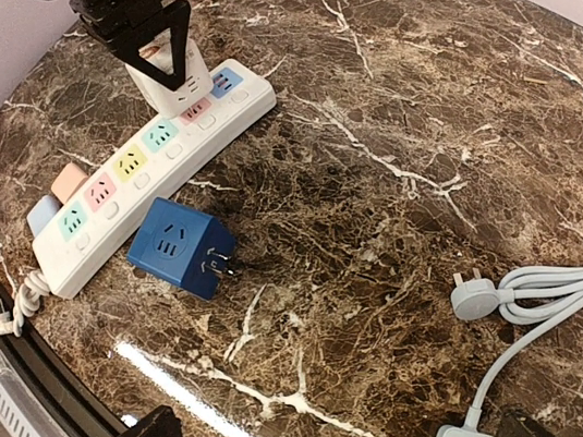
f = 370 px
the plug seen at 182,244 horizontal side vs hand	left
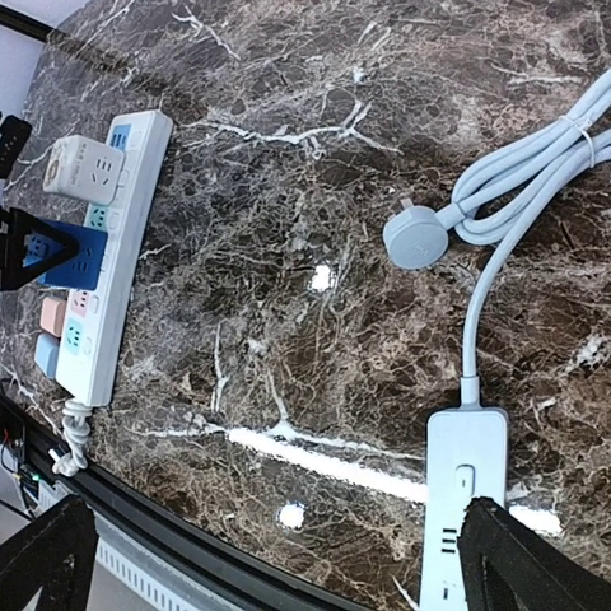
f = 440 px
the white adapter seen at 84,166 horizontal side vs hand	left
